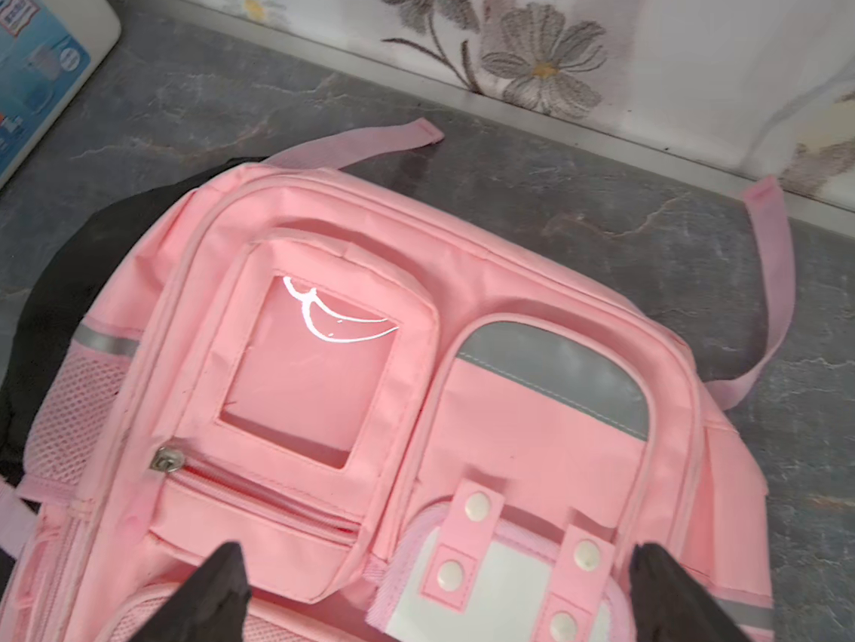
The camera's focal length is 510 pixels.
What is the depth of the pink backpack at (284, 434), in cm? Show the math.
True span ~ 37.3 cm
Edge pixels: (31, 434), (736, 434)
Span in pixels = 736 - 31 = 705 px
Distance from the camera = focal length * true span / span in pixels = 510 * 37.3 / 705 = 27.0 cm
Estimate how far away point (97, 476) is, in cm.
24.2
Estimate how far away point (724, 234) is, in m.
0.37
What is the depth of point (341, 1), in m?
0.43
